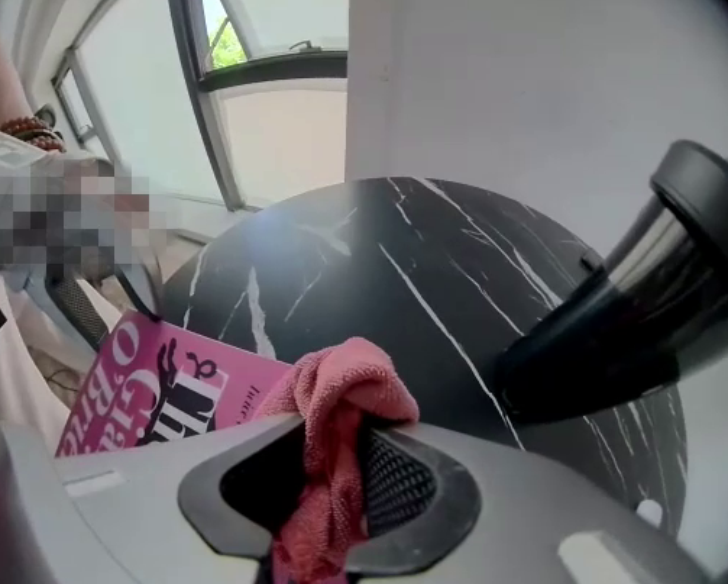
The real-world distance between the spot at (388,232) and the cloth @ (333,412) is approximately 21.2 cm.
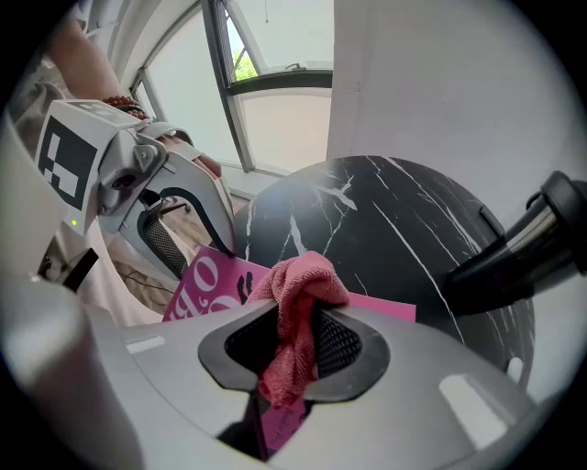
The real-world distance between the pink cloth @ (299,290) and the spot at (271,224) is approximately 12.5 cm.
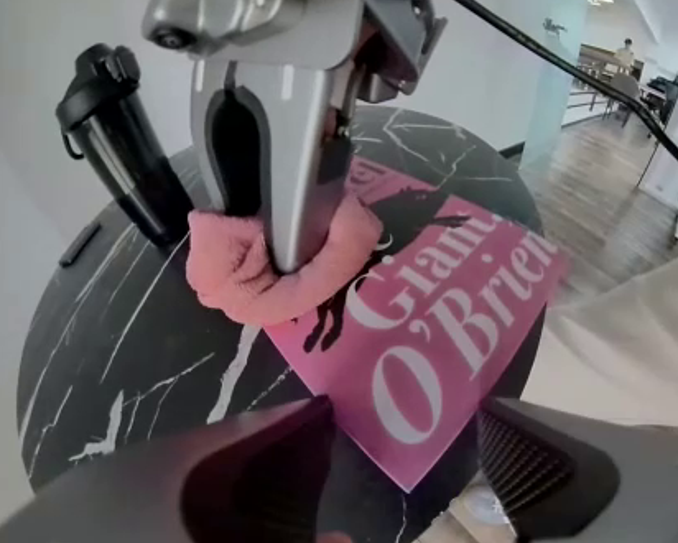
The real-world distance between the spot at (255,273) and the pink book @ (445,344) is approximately 10.3 cm.
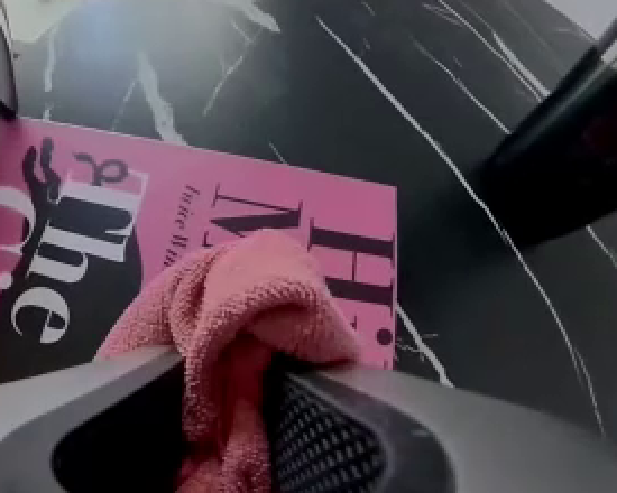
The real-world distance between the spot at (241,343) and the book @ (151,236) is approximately 5.6 cm.
